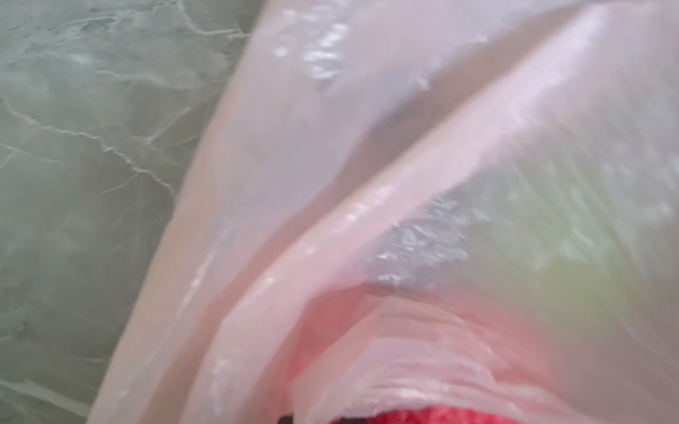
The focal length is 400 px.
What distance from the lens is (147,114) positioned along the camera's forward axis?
20.1 cm

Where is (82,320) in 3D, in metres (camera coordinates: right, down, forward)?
(-0.119, 0.047, 0.173)

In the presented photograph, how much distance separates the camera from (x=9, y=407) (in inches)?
6.27

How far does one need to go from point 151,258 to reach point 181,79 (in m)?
0.091

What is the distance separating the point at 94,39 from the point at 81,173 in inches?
2.88

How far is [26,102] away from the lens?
19.2cm

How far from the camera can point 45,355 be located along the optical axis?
167 millimetres

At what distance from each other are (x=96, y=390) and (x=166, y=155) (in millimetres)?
108

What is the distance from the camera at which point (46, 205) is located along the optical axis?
7.16 inches

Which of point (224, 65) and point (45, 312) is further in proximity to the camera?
point (224, 65)

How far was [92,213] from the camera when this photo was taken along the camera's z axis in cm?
18.5

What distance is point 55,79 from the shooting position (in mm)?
198

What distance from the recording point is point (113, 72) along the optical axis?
20.4cm

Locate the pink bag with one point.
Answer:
[532, 142]

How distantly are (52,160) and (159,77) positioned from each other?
0.220 ft

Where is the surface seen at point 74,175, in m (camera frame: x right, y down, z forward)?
(-0.133, -0.017, 0.188)
